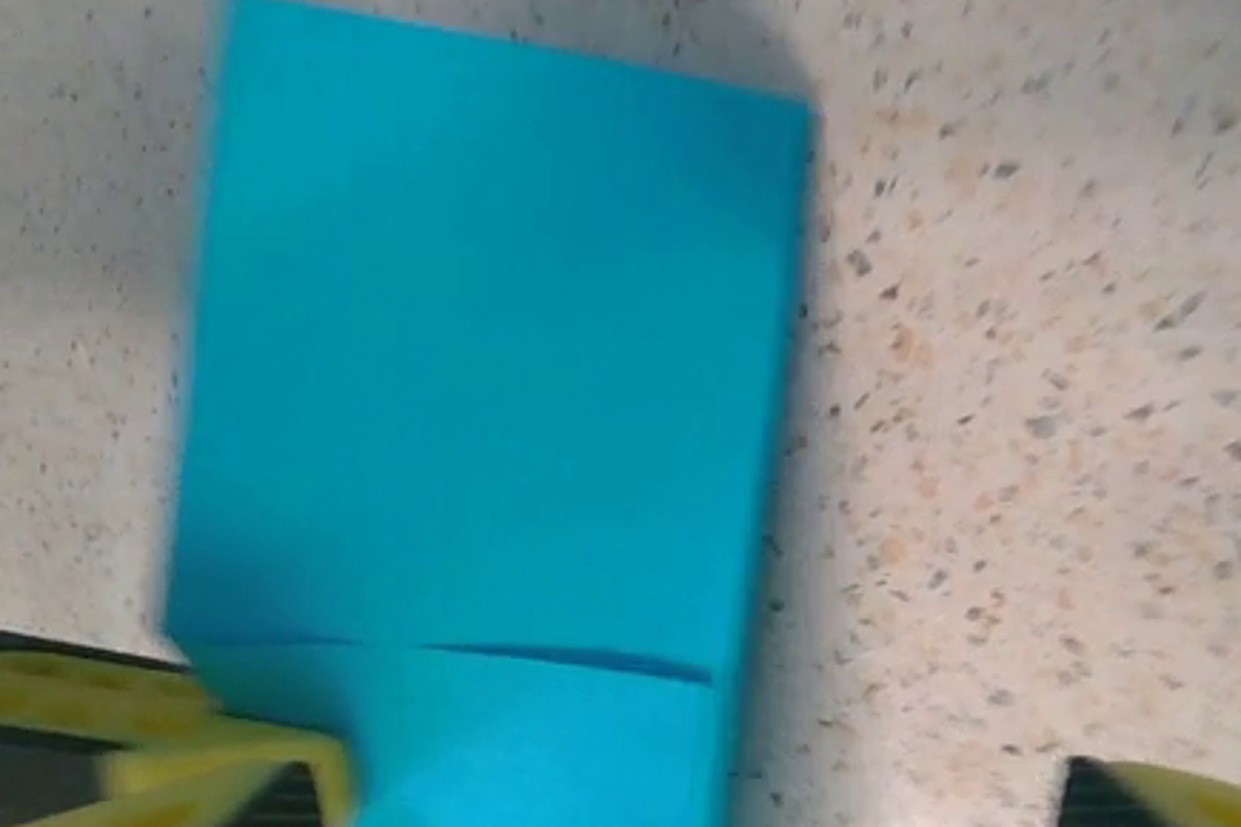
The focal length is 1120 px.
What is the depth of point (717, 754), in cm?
18.9
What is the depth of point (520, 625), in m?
0.186
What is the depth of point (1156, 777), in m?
0.083
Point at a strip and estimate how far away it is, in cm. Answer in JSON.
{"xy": [486, 363], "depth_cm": 18.5}
